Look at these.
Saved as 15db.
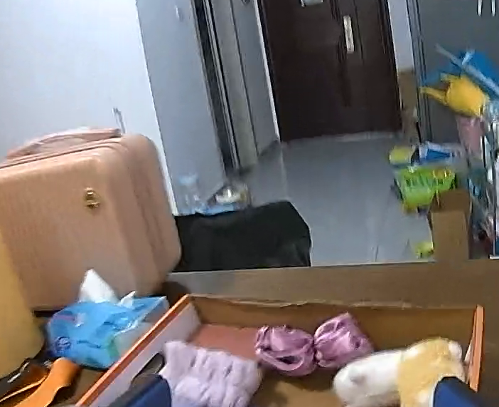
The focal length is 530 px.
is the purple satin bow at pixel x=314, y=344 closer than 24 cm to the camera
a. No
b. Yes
a.

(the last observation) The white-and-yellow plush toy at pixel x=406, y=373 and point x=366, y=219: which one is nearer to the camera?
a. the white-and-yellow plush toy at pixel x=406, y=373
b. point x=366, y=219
a.

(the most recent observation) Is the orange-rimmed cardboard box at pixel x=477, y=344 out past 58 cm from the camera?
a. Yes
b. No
b.

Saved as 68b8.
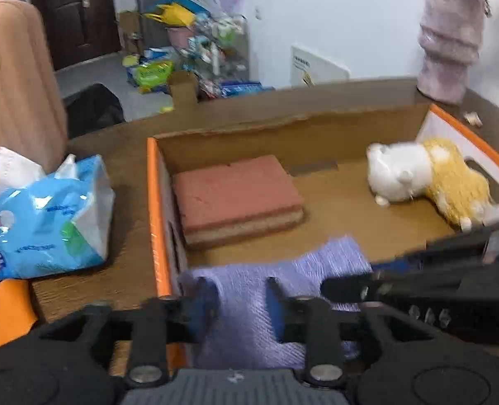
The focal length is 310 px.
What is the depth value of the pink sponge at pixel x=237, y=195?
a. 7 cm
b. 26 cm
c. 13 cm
b.

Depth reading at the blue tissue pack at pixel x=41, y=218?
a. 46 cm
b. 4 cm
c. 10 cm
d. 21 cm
d.

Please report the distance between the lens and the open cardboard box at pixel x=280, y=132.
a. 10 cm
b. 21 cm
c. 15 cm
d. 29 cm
d.

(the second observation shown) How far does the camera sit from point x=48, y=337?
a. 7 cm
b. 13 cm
a.

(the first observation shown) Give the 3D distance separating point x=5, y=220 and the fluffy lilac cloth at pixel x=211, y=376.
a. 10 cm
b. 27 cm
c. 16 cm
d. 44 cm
d.

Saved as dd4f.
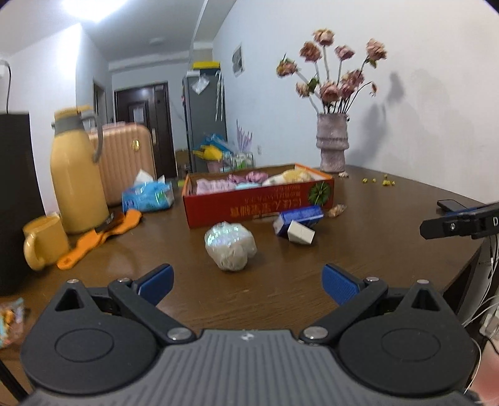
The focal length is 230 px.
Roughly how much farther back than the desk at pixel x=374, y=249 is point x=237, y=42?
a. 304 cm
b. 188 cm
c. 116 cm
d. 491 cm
b.

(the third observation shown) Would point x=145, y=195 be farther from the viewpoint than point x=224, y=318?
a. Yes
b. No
a.

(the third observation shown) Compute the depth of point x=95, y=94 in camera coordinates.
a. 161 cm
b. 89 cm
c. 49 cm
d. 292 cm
d.

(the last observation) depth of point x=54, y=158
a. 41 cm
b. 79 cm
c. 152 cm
a.

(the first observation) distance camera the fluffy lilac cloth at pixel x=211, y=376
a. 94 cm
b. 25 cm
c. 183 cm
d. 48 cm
d.

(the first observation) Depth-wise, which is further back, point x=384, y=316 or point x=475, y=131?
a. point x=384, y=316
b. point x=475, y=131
b.

